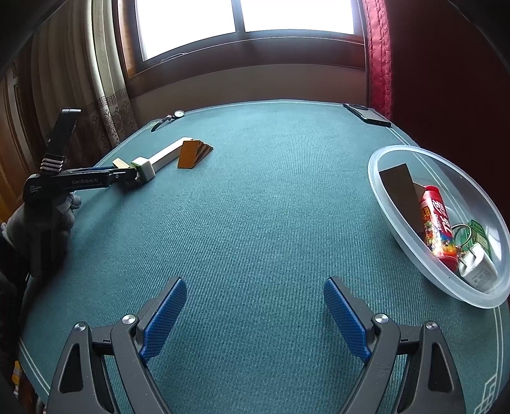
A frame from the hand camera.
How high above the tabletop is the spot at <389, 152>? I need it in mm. approx. 32 mm
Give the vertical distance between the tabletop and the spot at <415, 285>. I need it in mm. approx. 0 mm
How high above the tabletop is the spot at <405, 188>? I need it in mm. approx. 43 mm
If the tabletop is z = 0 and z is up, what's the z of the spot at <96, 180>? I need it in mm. approx. 55 mm
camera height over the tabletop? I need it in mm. approx. 127 mm
